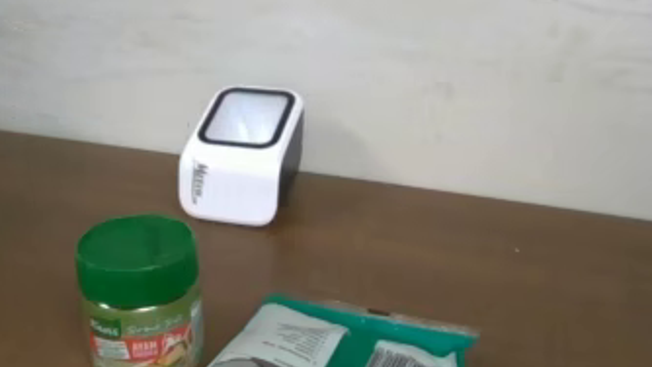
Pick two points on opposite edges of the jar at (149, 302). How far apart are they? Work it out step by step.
Physical span ≈ 6.3 cm
Endpoints: (83, 312), (199, 295)
Span in pixels = sqrt((199 - 83)^2 + (312 - 295)^2) = 117 px
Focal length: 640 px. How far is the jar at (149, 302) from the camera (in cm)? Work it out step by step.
Distance = focal length * physical span / span in pixels = 640 * 6.3 / 117 = 34.5 cm
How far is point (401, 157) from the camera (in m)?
0.620
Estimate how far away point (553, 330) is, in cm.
41.9
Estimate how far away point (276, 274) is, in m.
0.483
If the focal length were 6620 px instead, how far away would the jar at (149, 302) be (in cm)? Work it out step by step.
Distance = focal length * physical span / span in pixels = 6620 * 6.3 / 117 = 356.5 cm
